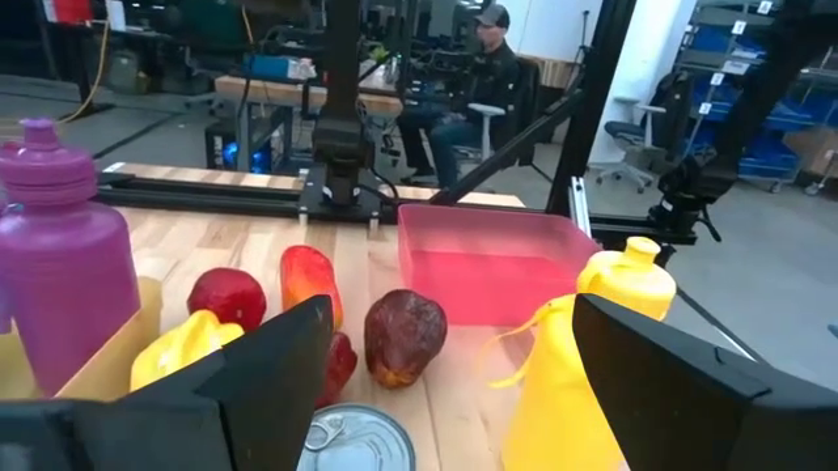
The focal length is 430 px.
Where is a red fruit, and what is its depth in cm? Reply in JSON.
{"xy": [228, 293], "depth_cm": 37.2}
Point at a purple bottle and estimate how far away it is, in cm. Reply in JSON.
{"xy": [68, 279], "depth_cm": 27.2}
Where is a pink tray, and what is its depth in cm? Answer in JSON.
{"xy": [490, 261], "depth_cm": 61.0}
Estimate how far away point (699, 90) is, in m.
3.77
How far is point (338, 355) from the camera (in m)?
0.32
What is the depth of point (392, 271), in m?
0.55
